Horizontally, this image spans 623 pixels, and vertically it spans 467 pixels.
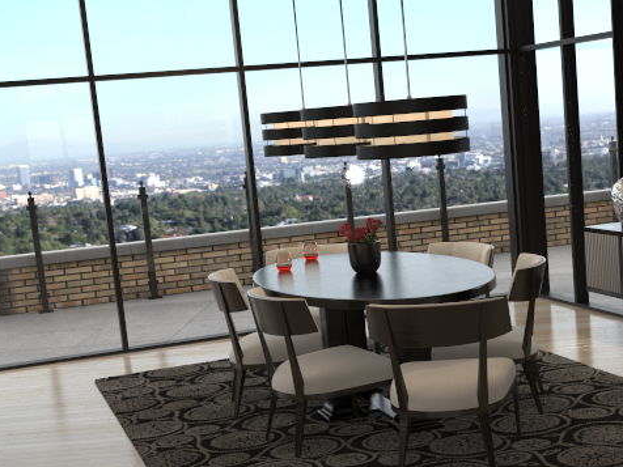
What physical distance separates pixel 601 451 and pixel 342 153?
205cm

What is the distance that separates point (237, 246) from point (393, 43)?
2028 mm

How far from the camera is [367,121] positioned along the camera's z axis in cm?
614

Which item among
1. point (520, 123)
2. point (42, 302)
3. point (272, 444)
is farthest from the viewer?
point (520, 123)

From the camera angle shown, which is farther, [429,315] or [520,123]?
[520,123]

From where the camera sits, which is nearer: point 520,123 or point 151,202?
point 151,202

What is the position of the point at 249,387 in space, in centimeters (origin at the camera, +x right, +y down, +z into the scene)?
(-38, 96, 716)

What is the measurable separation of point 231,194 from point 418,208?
1.54 meters

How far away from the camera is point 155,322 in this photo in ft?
29.2

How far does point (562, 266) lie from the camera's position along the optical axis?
9176 millimetres

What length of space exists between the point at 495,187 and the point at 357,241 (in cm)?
354

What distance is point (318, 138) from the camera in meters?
6.14

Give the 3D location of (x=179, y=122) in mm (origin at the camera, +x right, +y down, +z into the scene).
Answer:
(-974, -824, 8854)

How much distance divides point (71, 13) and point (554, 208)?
3949 mm

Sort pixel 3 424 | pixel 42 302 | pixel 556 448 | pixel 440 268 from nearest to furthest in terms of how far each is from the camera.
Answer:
pixel 556 448
pixel 440 268
pixel 3 424
pixel 42 302

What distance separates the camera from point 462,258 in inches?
276

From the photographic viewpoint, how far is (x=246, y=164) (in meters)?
9.01

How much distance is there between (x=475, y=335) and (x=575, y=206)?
417 centimetres

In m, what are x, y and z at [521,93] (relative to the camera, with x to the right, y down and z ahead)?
(1.72, -1.15, 9.45)

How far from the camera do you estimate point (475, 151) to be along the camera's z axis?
31.2ft

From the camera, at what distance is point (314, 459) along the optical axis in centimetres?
549

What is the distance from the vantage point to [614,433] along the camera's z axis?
5.41 metres

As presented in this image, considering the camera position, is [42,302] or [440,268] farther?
[42,302]
